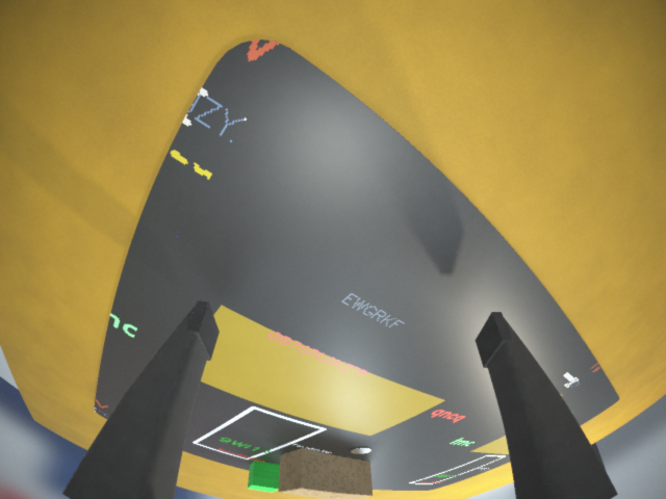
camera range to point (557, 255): 11.8cm
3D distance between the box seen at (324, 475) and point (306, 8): 31.5cm
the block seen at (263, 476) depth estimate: 26.6cm
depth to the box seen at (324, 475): 23.2cm
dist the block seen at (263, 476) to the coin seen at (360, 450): 11.5cm
